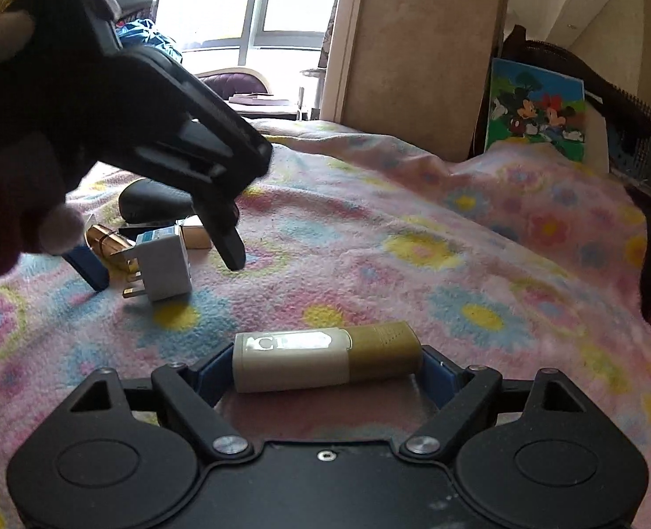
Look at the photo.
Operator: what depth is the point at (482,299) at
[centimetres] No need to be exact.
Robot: 21
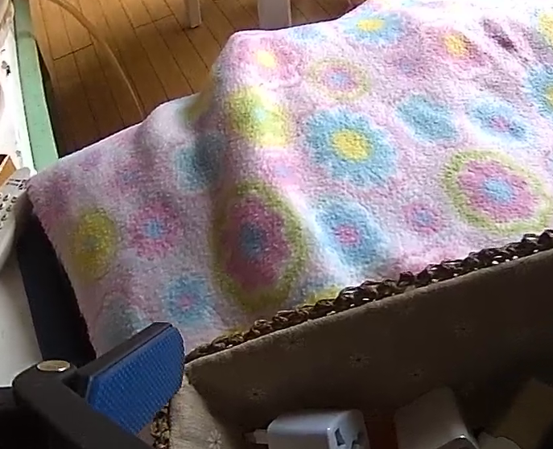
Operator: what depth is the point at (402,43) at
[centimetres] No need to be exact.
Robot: 48
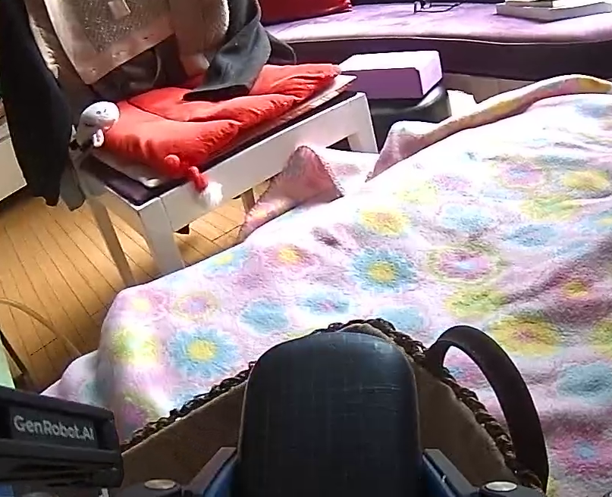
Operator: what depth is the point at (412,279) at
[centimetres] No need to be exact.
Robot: 54
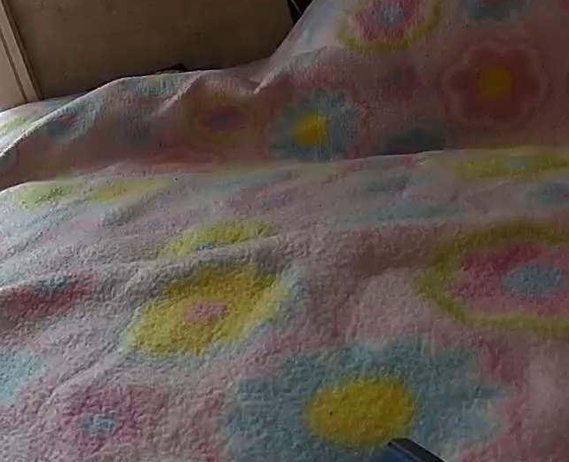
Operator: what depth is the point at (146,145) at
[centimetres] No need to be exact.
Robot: 49
